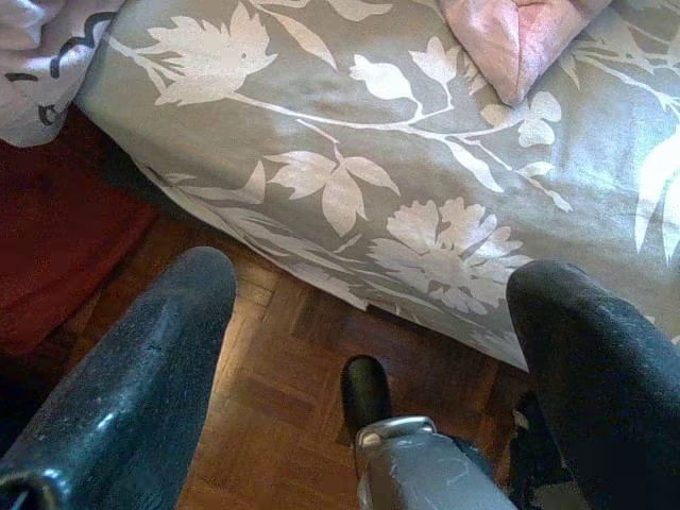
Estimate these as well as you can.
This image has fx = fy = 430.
Point column 216, row 310 — depth? (in cm) Return JSON.
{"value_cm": 8.5}
Check which of point column 383, row 239 and point column 119, row 259 is farther from the camera. Return JSON.
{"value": "point column 119, row 259"}
How distant is point column 216, row 310 from point column 601, row 20? (in cm) Return JSON.
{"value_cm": 32.2}
the depth at point column 601, row 20? (in cm) Return JSON.
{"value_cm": 28.0}
What's the depth of point column 258, row 191 in this frame? (in cm) Return JSON.
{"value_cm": 30.2}
